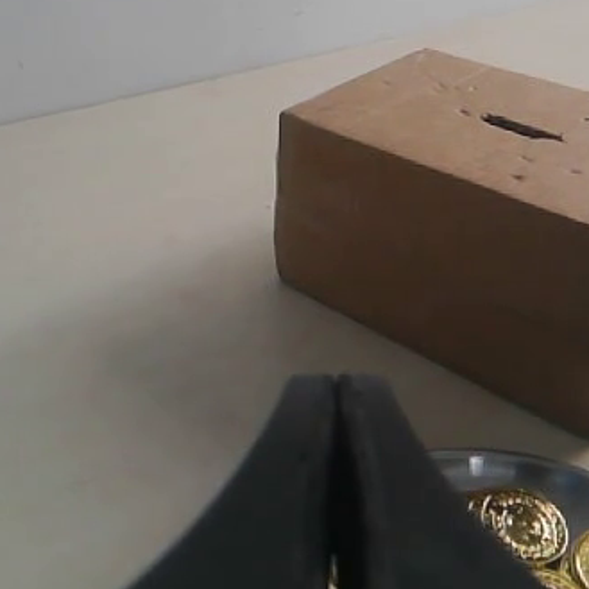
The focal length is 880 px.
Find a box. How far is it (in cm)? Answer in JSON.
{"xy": [527, 228], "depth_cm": 37.1}
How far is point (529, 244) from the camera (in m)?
0.374
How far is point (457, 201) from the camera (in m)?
0.390
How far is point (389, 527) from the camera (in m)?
0.080
